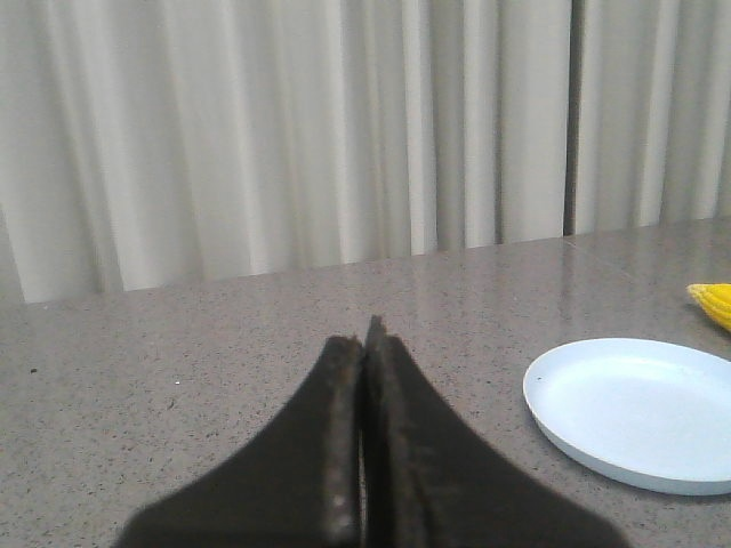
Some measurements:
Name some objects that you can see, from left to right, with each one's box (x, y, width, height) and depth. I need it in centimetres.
- white curtain: [0, 0, 731, 301], 73.0 cm
- white plate: [523, 339, 208, 156], 43.1 cm

